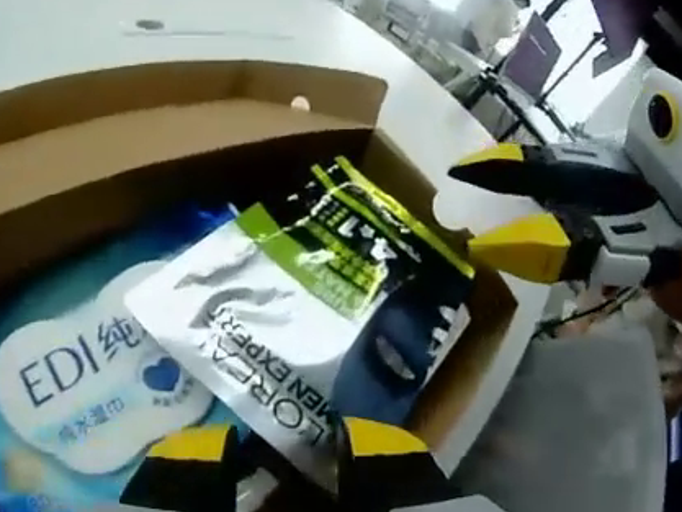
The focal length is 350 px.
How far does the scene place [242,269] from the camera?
145 millimetres

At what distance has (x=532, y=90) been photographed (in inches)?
35.54

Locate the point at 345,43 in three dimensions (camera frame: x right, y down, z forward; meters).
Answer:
(0.026, -0.442, 0.625)

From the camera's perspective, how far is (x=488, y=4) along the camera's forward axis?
3.390 metres

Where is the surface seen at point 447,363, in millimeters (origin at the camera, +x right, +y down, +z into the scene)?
(63, 61, 188)

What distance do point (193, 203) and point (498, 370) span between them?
306 mm

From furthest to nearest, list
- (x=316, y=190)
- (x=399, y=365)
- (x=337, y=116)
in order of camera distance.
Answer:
(x=337, y=116)
(x=316, y=190)
(x=399, y=365)

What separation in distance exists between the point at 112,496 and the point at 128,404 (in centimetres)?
4.3

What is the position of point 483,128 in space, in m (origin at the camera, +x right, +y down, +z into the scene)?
(0.361, -0.313, 0.767)

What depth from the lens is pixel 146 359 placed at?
11.9 cm

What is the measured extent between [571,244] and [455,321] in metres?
0.087

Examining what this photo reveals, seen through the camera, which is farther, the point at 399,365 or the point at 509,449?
the point at 509,449

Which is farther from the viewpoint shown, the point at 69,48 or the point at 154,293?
the point at 69,48

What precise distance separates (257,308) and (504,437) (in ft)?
0.870

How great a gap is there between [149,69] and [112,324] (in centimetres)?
21.2

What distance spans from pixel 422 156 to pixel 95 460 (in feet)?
1.559

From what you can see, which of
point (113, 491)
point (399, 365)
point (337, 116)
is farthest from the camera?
point (337, 116)

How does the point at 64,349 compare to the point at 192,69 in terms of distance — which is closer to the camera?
the point at 64,349

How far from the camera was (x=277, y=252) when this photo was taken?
158 mm

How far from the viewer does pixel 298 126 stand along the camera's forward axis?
0.190m

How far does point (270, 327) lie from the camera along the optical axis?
13.5 cm

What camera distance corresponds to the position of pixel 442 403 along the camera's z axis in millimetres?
151

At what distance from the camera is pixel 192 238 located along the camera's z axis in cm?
15.0
